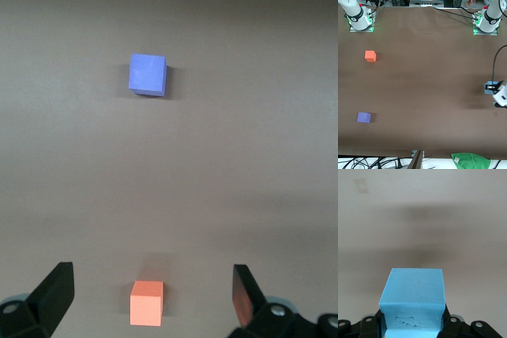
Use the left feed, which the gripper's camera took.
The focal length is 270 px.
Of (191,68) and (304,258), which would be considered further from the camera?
(304,258)

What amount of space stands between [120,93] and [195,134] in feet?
0.547

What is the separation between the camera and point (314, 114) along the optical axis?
20.72 inches

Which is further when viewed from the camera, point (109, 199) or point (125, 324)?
point (125, 324)

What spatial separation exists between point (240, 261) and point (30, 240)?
1.478 ft

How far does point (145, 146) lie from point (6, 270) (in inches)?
16.16

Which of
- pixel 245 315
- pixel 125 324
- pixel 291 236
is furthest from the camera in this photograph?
pixel 125 324

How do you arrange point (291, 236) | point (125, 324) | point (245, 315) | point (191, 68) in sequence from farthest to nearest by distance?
point (125, 324) > point (291, 236) > point (191, 68) > point (245, 315)

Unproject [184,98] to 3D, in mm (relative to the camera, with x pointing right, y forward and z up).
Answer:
(31, 532, 137)

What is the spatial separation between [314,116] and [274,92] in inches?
3.65

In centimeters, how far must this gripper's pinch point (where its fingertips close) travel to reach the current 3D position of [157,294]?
42.4

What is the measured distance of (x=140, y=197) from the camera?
1.841 ft

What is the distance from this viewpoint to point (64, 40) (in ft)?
1.727

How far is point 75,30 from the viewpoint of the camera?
52.3 cm

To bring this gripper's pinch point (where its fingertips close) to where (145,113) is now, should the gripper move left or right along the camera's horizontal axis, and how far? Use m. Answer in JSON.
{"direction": "left", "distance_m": 0.038}

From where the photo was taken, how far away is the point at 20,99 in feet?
1.786

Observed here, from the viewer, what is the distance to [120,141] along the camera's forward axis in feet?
1.796

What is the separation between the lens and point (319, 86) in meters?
0.519

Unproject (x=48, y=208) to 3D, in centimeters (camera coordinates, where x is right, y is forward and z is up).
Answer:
(-25.3, 57.2, -8.2)

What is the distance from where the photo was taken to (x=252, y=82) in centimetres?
52.3

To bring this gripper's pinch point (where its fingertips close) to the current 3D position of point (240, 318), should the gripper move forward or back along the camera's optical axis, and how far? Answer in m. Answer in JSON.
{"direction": "back", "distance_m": 0.033}

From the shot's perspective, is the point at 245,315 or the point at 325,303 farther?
the point at 325,303

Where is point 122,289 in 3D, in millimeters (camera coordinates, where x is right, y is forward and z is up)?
(-102, 591, -263)

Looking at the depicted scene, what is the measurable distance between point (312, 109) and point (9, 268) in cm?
71.4

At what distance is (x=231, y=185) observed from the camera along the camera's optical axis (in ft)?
1.807

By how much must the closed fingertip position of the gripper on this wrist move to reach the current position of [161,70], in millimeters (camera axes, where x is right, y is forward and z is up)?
(-5, 310, 232)

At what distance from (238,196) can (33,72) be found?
47.6 cm
